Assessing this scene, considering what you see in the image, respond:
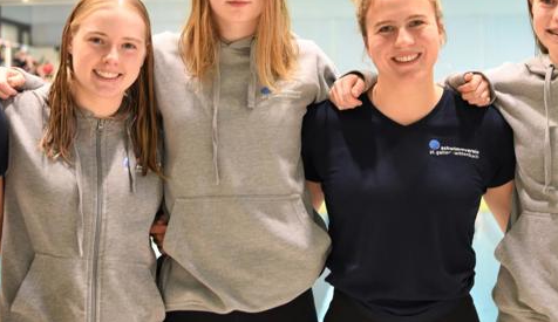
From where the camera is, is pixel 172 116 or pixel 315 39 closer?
pixel 172 116

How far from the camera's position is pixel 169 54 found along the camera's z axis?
2.54 metres

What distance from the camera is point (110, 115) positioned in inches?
94.7

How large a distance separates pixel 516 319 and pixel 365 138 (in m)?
0.66

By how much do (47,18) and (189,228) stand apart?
23691 millimetres

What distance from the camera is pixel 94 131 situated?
2.37m

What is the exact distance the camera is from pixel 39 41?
80.9 ft

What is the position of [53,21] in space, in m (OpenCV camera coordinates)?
(-6.58, -4.10, 24.92)

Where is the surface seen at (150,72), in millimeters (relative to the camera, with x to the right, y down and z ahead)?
(-373, -261, 2474)

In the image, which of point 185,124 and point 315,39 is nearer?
point 185,124

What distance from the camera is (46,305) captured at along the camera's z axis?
229 cm

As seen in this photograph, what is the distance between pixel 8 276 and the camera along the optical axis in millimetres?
2351

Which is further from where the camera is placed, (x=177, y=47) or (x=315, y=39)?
(x=315, y=39)

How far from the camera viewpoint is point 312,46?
2.64 metres

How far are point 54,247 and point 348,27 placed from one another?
1991 centimetres

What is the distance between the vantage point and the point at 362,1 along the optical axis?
2.43m

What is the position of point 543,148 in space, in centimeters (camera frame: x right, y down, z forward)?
(77, -4, 240)

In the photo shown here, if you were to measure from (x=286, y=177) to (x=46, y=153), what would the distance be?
66 centimetres

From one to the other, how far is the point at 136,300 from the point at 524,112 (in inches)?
48.5

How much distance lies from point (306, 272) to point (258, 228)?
0.18m

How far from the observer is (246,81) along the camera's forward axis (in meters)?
2.47
